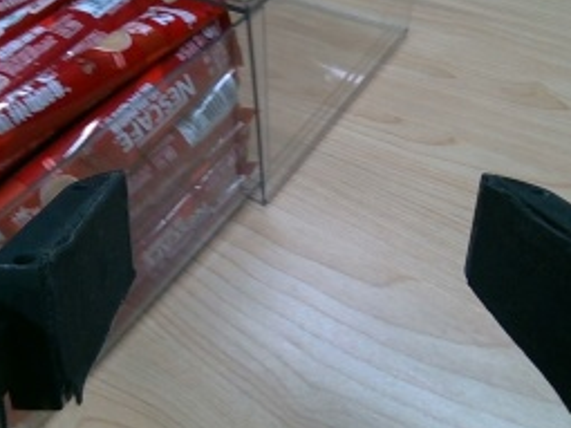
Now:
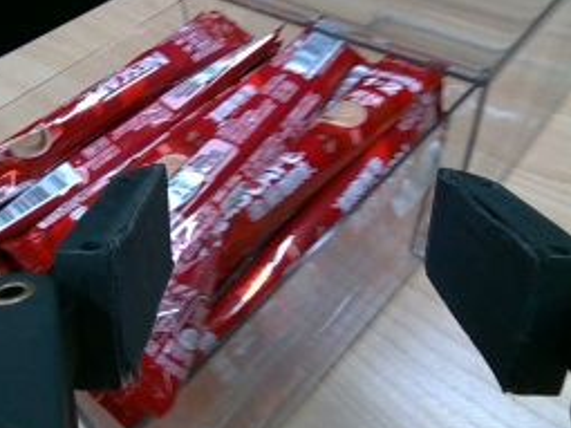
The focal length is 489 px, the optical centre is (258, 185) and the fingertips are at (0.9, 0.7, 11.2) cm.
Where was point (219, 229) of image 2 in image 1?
out of view
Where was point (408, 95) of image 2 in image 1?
[182, 25]
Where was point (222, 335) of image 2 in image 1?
out of view
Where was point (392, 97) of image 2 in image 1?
[162, 27]
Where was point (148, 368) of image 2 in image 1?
out of view
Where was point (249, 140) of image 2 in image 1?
[23, 71]
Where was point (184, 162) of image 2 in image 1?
out of view
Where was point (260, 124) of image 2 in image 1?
[38, 57]
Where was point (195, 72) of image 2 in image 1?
out of view
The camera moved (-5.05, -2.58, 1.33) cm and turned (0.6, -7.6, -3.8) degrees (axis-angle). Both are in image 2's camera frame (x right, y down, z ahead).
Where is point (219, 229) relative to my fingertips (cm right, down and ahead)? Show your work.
Same point in image 1: out of view, so can't triangulate
Depth by eye ≈ 12.3 cm
Right of the camera = (x - centre x) × depth / focal length = (219 - 258) × 12.3 / 489 = -1.0 cm
Down from the camera = (y - centre y) × depth / focal length = (229 - 185) × 12.3 / 489 = 1.1 cm
Offset = (right, down, depth) - fingertips = (-1.0, 1.1, 12.3) - (0.9, 0.7, 11.2) = (-1.9, 0.4, 1.1) cm
Would closing now pinch that exact spot? maybe
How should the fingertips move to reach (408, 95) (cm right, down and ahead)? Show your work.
Same point in image 1: (182, 25)
Lens distortion: small
With the camera's turn undone = (182, 25) rotated by (-0.6, 7.6, 3.8) degrees = (258, 30)
Parallax in x = 258 - 408 = -150 px
Pixels from centre = 258 - 258 = 0 px
Depth = (focal length × move right - pixels from centre × move ahead) / parallax = (489 × (-5.05) - 0 × 1.33) / (-150) = (-2469.45 - 0) / (-150) = -2469.45 / (-150) = 16.5 cm
Right of the camera = (x - centre x) × depth / focal length = (408 - 258) × 16.5 / 489 = 5.1 cm
Down from the camera = (y - centre y) × depth / focal length = (95 - 185) × 16.5 / 489 = -3.0 cm
Offset = (right, down, depth) - fingertips = (5.1, -3.0, 16.5) - (0.9, 0.7, 11.2) = (4.2, -3.7, 5.3) cm
Would closing now pinch that exact spot? no
